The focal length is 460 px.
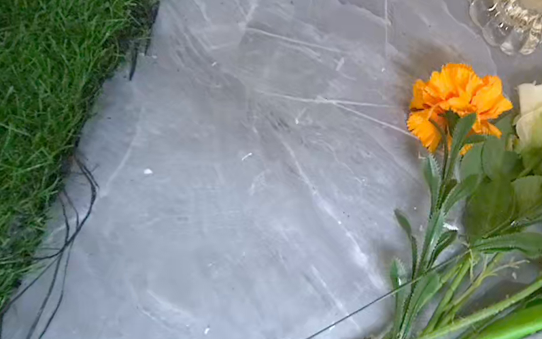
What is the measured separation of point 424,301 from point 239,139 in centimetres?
16.2

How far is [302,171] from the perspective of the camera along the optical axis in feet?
1.004

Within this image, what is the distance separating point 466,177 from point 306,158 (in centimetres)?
11.6

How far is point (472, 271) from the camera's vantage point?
31.2 centimetres

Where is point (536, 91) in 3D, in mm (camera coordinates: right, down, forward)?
(205, -58, 316)

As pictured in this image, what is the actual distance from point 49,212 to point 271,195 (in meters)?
0.111

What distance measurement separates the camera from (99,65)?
279 mm

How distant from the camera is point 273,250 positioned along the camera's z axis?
0.963ft

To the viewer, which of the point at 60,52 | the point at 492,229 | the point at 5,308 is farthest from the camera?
the point at 492,229

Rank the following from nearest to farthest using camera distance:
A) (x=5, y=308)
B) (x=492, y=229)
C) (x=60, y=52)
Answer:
(x=5, y=308) < (x=60, y=52) < (x=492, y=229)

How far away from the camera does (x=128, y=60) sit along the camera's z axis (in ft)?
0.974

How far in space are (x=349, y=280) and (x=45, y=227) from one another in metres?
0.165

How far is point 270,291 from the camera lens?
0.289m

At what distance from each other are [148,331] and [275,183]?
4.05 inches

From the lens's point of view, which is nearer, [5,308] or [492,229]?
[5,308]

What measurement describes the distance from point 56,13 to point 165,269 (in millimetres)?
137

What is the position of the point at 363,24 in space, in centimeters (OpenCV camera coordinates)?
(6.9, -10.1, 33.5)

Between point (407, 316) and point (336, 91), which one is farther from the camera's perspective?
point (336, 91)

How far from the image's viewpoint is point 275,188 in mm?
301

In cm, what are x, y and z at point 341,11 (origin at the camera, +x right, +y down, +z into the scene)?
(5.3, -10.7, 33.3)

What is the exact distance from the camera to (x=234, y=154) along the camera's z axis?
0.300 metres

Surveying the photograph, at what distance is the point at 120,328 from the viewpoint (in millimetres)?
273
